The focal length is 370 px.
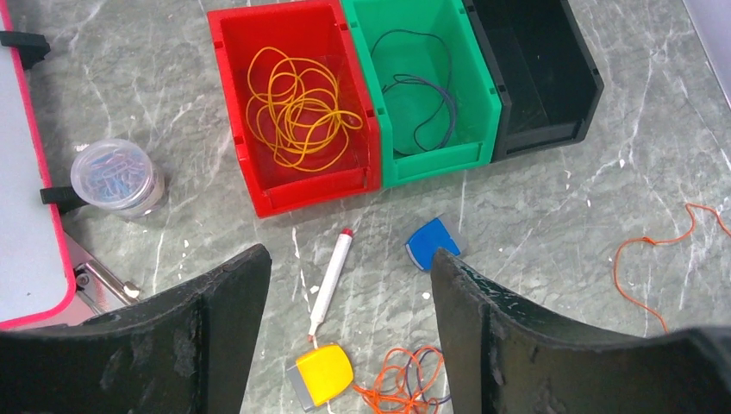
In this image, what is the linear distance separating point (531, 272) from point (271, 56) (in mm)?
357

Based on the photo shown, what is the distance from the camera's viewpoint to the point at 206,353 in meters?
0.090

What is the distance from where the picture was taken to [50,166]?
1.139 ft

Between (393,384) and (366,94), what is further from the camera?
(393,384)

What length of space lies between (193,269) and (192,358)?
0.293 m

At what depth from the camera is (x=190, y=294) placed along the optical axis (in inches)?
3.64

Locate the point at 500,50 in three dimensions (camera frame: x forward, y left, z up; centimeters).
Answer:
(45.6, -16.7, 19.6)

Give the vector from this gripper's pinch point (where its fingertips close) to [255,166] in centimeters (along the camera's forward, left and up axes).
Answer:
(17.9, 9.0, 5.5)

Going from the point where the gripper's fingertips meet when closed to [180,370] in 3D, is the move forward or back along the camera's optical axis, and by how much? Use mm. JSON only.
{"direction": "back", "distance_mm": 72}

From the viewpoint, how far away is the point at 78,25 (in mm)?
380

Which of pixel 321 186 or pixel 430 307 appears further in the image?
pixel 430 307

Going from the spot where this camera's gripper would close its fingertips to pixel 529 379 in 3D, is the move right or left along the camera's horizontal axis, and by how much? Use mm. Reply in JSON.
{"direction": "right", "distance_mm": 34}

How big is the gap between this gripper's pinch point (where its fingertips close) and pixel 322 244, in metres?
0.227

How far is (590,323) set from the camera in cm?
40.0

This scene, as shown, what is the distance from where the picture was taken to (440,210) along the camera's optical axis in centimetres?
40.0

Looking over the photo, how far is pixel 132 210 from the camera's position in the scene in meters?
0.320

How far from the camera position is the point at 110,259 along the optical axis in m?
0.338

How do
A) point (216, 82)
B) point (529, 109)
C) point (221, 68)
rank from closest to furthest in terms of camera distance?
1. point (221, 68)
2. point (216, 82)
3. point (529, 109)

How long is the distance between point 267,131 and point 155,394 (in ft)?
1.114

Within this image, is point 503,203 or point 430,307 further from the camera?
point 503,203

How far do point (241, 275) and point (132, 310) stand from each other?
3.6 cm

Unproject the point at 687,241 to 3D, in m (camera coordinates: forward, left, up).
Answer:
(0.443, -0.389, -0.039)

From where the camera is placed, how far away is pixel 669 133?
0.475 meters

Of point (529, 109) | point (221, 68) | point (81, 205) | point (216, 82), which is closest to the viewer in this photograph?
point (221, 68)

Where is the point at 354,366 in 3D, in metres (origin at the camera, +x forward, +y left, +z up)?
(0.352, 0.009, -0.149)

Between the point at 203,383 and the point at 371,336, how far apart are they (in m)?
0.288
